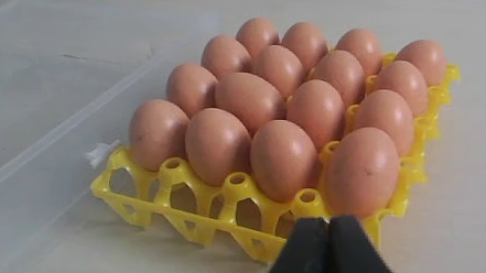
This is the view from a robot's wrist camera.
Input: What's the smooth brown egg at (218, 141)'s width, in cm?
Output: 4.2 cm
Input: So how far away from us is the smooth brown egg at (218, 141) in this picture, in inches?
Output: 13.5 in
